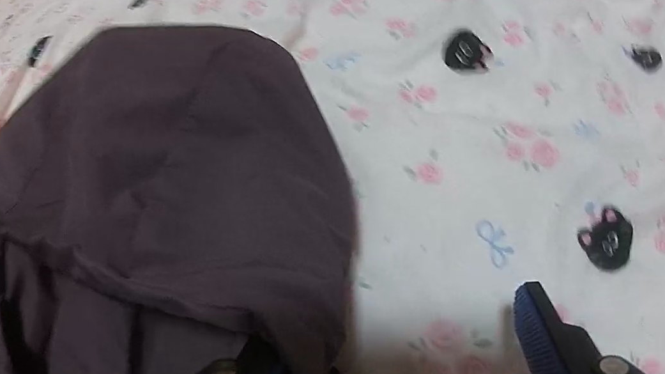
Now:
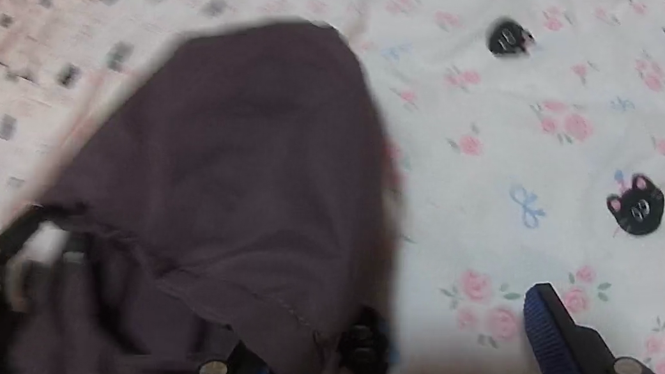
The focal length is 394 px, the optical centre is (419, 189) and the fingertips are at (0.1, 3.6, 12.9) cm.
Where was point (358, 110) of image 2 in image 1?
[308, 124]
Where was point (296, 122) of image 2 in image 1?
[235, 133]
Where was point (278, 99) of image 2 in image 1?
[212, 105]
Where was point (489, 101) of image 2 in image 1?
[447, 122]
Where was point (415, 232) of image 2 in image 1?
[373, 275]
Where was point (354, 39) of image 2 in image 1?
[295, 44]
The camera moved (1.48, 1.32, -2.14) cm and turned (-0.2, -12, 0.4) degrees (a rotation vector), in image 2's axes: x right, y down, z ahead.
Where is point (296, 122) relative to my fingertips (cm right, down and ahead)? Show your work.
In image 1: (235, 133)
Lens distortion: too large to triangulate
Estimated depth ≈ 16.2 cm
Right of the camera ≈ -5.3 cm
Down from the camera ≈ -2.9 cm
From the fingertips = (right, down, depth) − fingertips = (-5.3, -2.9, 16.2) − (0.1, 3.6, 12.9) = (-5.4, -6.5, 3.3) cm
Is that point where the fingertips would close? no
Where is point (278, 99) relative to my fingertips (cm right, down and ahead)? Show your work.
In image 1: (212, 105)
Lens distortion: too large to triangulate
Estimated depth ≈ 16.9 cm
Right of the camera ≈ -6.5 cm
Down from the camera ≈ -4.1 cm
From the fingertips = (right, down, depth) − fingertips = (-6.5, -4.1, 16.9) − (0.1, 3.6, 12.9) = (-6.6, -7.7, 4.0) cm
Is that point where the fingertips would close? no
